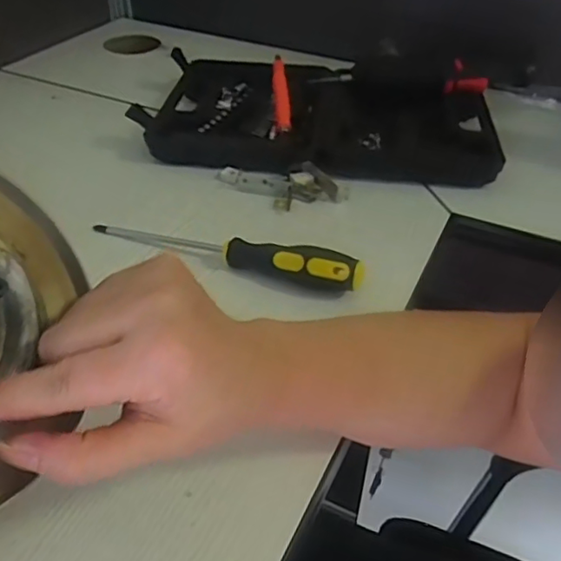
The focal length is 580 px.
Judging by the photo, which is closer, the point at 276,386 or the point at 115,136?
the point at 276,386

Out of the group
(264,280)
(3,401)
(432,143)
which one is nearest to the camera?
(3,401)

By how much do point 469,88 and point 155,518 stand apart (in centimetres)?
54.2

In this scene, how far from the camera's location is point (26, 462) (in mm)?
203

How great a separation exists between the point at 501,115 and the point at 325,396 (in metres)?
0.50

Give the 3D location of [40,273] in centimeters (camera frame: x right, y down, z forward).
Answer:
(-11.0, -0.3, 26.5)

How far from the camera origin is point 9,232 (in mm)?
261

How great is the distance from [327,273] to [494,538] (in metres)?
0.59

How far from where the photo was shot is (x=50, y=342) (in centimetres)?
22.1

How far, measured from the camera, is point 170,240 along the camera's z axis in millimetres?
461

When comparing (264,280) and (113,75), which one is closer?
(264,280)

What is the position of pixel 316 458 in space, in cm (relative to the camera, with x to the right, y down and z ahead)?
(2.0, 9.9, 32.1)

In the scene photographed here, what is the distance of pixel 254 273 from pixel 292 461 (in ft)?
0.53

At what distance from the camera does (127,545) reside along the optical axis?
283 millimetres

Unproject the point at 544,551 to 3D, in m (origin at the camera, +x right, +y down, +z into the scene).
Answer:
(0.359, 0.367, 0.786)

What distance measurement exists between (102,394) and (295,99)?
1.595ft

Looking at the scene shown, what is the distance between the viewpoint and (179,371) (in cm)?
21.1

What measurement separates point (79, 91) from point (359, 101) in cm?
33.4

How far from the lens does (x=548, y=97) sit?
2.185ft

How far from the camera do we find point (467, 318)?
0.37m

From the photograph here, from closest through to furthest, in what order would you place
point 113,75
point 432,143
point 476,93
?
point 432,143 → point 476,93 → point 113,75

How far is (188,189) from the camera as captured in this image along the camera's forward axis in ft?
1.76

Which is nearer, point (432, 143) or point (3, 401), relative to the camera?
point (3, 401)
